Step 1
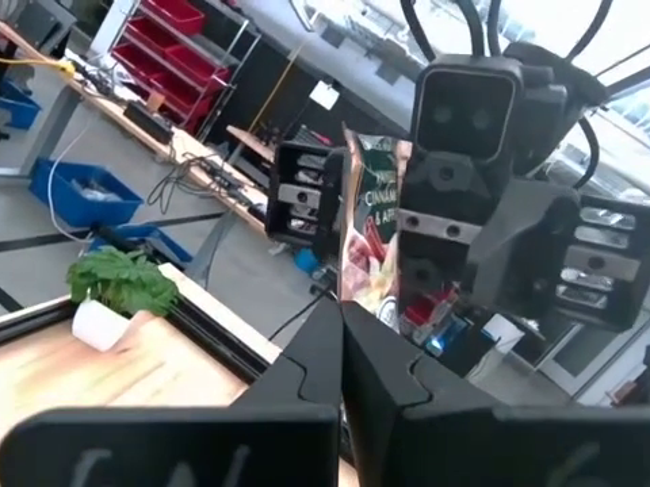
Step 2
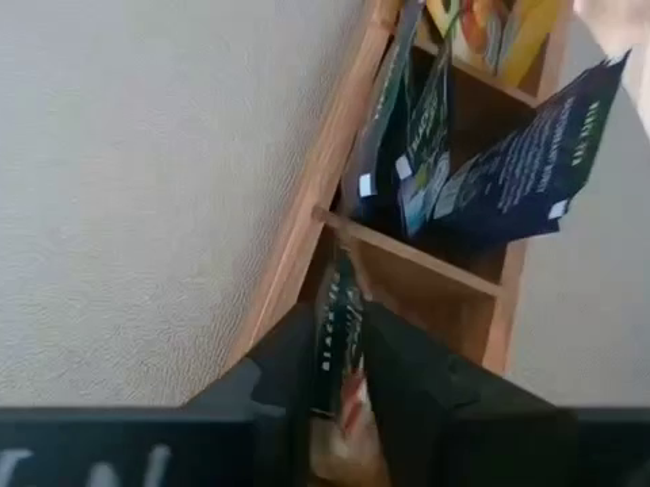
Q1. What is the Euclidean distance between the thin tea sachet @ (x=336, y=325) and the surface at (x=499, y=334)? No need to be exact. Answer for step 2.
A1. Roughly 6 centimeters.

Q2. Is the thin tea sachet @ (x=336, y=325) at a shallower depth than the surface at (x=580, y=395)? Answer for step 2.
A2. Yes.

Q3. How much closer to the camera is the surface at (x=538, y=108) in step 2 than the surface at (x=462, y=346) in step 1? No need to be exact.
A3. 395 centimeters.

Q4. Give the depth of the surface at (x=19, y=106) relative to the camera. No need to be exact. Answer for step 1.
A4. Roughly 287 centimeters.

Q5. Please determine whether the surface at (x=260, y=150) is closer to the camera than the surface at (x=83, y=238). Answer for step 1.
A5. No.

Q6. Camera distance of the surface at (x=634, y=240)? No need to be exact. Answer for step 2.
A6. Roughly 23 centimeters.

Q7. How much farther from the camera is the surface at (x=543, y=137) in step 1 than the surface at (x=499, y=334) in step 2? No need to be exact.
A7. 9 centimeters.

